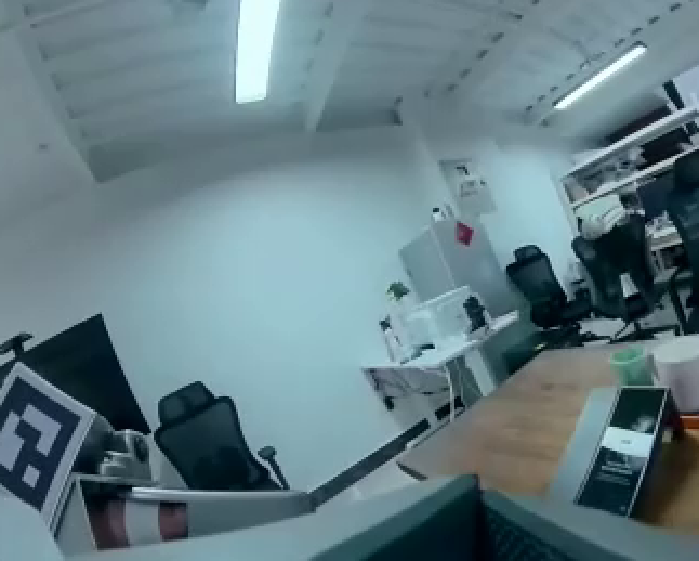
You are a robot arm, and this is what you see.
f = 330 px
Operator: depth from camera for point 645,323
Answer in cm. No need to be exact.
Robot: About 187cm.
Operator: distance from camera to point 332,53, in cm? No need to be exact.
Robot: Its depth is about 198cm.
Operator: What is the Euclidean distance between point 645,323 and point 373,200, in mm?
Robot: My estimate is 2516mm.
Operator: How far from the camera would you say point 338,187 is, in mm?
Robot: Roughly 2689mm.
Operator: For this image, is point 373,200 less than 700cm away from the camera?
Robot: yes
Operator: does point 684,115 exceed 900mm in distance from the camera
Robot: yes
